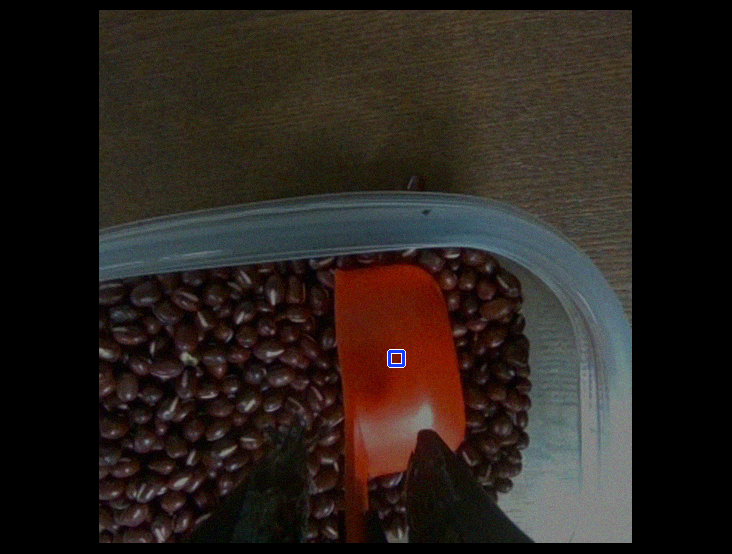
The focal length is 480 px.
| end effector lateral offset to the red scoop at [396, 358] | 0.7 centimeters right |
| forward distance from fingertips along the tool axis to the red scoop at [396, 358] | 2.4 centimeters |
